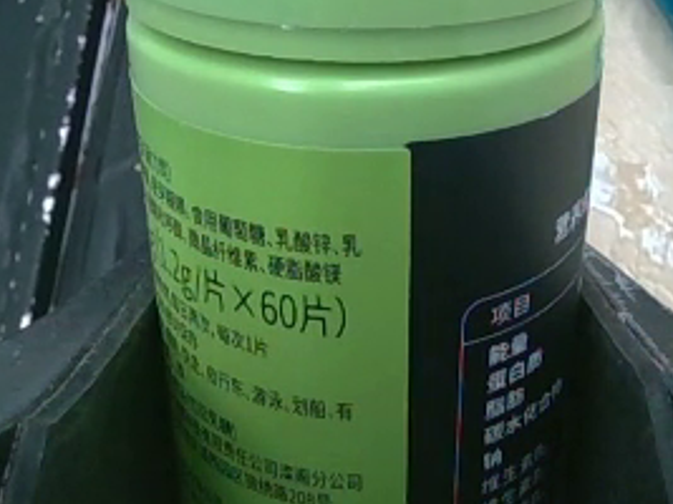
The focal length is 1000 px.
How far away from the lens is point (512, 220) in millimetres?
90

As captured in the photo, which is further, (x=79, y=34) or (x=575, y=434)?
(x=79, y=34)

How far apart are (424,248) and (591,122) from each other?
0.022 metres

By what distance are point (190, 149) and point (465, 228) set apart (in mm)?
25

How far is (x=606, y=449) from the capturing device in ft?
0.354

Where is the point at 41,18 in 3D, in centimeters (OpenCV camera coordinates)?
(-10.8, -8.6, 36.2)

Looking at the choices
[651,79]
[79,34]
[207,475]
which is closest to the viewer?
[207,475]

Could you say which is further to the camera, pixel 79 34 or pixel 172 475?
pixel 79 34

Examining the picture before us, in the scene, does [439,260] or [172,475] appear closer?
[439,260]

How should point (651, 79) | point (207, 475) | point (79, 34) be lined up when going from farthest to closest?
point (79, 34), point (651, 79), point (207, 475)

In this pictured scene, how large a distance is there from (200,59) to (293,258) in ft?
0.063

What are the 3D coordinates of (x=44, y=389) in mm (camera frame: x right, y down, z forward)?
(-25, 12, 89)

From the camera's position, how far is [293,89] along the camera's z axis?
0.080 meters

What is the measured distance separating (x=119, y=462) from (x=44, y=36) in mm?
290

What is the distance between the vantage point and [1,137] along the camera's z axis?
1.169ft

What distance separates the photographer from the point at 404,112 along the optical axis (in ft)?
0.265

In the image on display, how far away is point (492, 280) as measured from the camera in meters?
0.092

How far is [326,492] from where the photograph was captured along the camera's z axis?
0.335ft

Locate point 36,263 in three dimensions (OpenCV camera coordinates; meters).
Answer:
(-0.101, 0.003, 0.344)

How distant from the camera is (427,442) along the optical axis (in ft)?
0.325

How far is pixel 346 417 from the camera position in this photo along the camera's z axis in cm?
9.7

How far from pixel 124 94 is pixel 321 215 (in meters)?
0.282
